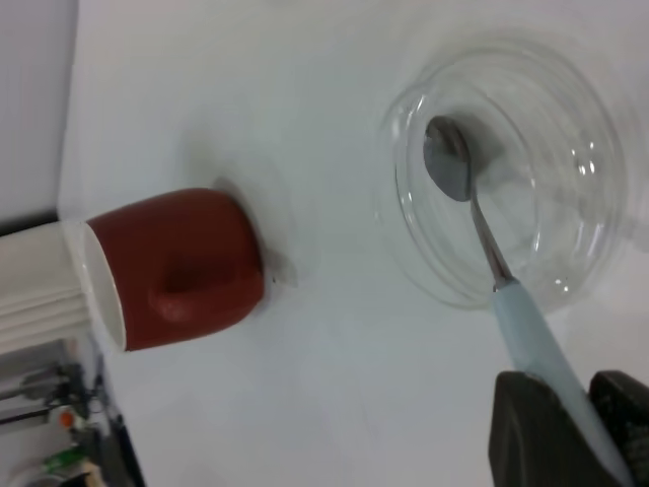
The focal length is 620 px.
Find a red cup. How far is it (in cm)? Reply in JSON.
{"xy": [181, 261], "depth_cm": 34.4}
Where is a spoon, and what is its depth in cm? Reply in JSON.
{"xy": [442, 156], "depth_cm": 20.9}
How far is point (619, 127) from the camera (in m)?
0.166
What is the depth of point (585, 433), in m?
0.116
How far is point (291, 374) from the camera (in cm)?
38.7
